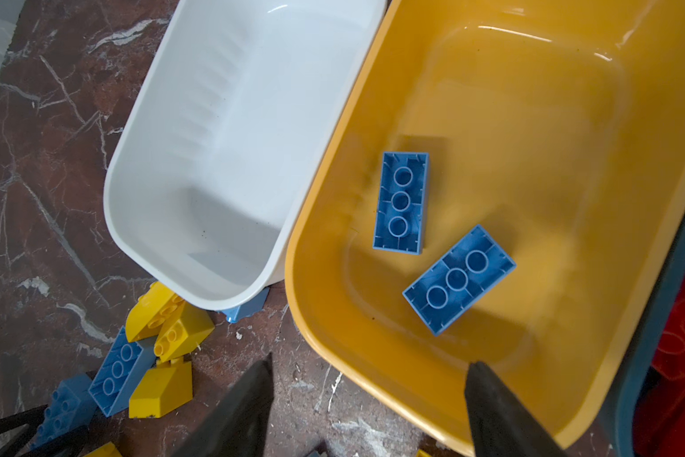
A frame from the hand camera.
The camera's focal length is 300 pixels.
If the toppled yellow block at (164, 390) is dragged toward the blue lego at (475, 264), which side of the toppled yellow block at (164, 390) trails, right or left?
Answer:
Left.
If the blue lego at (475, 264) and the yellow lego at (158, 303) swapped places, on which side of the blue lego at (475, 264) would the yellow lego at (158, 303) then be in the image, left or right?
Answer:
Right.
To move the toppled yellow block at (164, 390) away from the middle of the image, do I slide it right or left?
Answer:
Left.
